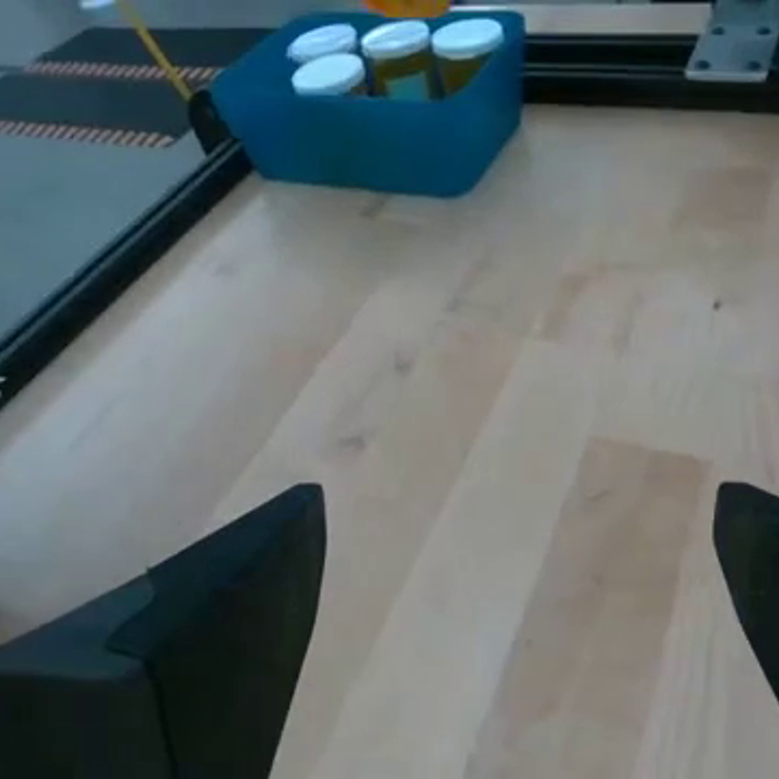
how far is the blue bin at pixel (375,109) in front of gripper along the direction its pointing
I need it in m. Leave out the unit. 0.338
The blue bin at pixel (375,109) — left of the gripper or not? yes
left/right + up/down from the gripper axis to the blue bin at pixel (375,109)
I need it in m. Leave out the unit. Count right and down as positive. (-0.060, -0.073)
